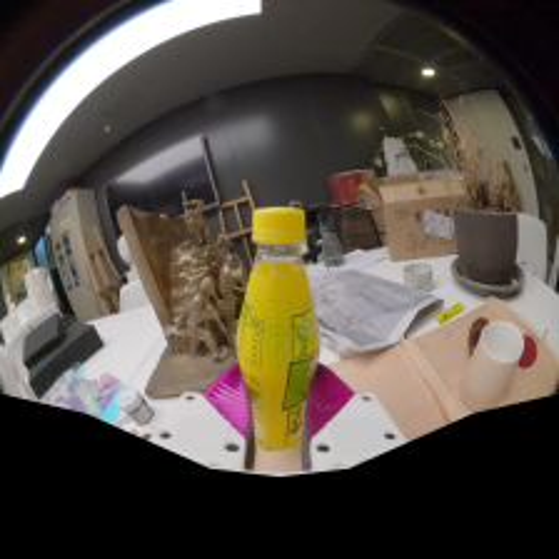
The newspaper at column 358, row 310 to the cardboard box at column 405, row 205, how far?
Somewhere around 430 millimeters.
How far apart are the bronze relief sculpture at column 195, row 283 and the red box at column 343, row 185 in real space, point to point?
1715 millimeters or so.
